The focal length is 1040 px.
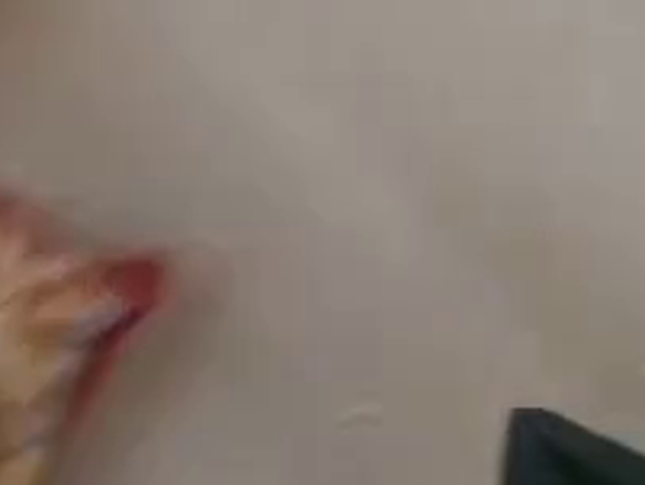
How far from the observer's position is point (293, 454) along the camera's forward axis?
0.632 feet

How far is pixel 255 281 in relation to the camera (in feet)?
0.639

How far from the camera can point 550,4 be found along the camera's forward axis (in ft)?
0.615

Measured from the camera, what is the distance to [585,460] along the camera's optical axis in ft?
0.315

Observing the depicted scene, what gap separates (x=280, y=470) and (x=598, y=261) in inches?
2.60

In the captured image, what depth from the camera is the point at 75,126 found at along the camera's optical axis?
202 millimetres

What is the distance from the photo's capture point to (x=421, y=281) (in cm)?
19.0

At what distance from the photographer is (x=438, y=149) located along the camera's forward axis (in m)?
0.190

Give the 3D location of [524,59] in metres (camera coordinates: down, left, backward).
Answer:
(-0.031, -0.033, -0.188)

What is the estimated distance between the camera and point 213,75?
19.7 cm

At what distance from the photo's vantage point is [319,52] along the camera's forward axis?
0.194 m

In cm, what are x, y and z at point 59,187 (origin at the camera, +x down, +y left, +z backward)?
(-1.1, 5.2, -20.2)

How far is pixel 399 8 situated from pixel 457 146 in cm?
2.7

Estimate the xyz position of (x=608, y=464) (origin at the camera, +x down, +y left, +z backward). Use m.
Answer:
(0.019, -0.024, -0.096)

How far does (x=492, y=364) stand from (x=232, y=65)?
0.071m

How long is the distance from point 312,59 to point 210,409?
0.067m
